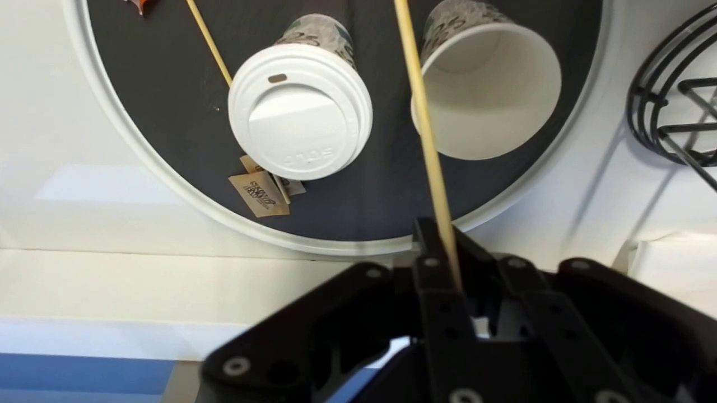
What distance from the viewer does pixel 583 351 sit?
0.081m

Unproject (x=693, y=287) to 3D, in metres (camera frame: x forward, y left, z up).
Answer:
(0.519, -0.418, -0.107)

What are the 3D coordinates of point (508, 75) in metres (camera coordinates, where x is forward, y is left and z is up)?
(0.290, -0.104, 0.090)

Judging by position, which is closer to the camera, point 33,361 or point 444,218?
point 444,218

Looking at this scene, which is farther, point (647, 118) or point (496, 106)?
point (647, 118)

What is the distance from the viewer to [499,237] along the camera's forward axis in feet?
1.721

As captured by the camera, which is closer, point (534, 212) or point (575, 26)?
point (575, 26)

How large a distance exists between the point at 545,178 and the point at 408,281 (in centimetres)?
38.5

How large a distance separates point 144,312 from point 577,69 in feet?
1.784

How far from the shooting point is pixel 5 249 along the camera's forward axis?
57.4cm

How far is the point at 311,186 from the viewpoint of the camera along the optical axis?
45.0cm

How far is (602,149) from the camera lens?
0.428 metres

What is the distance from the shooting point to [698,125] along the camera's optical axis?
0.366 metres

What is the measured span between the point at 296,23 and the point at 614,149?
0.342 m

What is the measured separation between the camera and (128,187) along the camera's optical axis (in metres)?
0.487

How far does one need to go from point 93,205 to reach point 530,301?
55.5cm

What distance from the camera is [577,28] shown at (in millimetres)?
331
